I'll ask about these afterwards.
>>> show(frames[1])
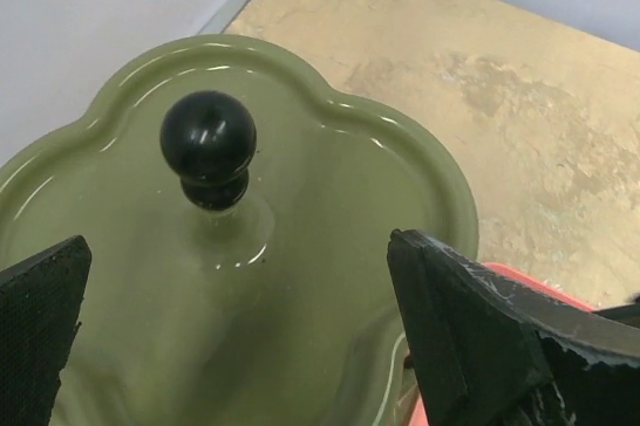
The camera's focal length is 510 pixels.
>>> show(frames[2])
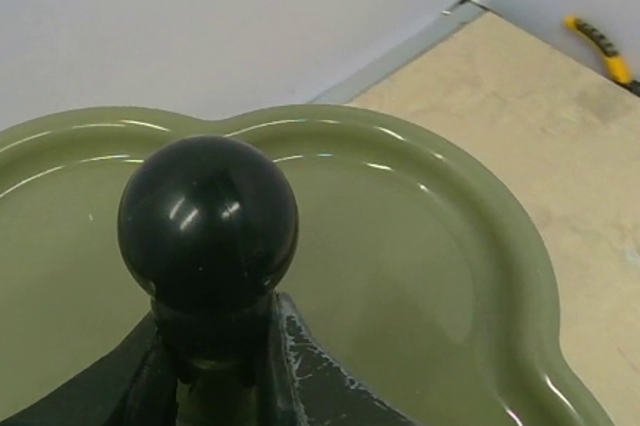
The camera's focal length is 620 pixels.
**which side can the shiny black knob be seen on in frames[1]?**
Left

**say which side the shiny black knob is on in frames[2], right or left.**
Left

